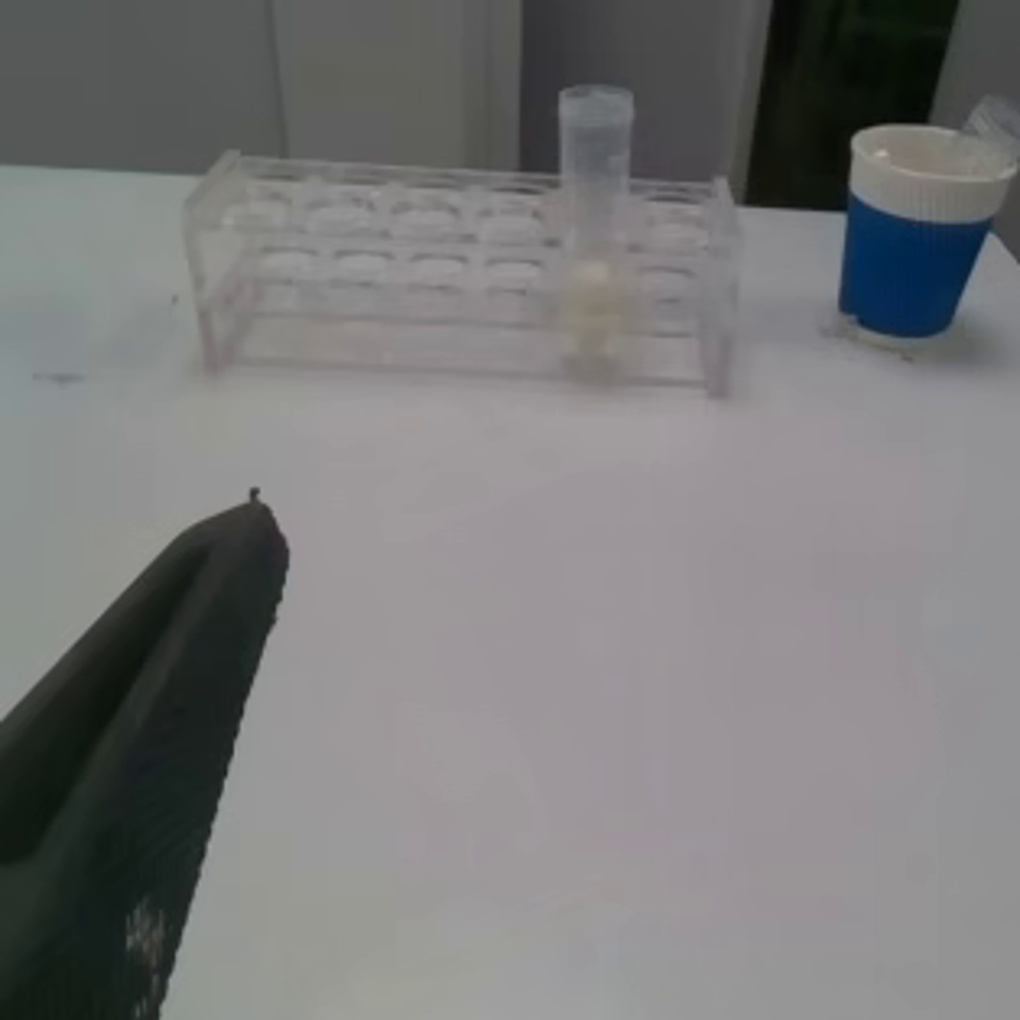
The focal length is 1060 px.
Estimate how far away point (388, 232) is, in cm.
47.2
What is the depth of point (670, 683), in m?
0.344
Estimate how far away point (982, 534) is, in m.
0.417
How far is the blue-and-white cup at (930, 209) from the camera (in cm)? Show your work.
Real size ≈ 10.2 cm
Edge pixels: (919, 339), (937, 128)
Size in the image = √((937 − 919)² + (339 − 128)²) = 212 px
Depth = focal length × real size / size in the image = 1060 × 10.2 / 212 = 51.0 cm
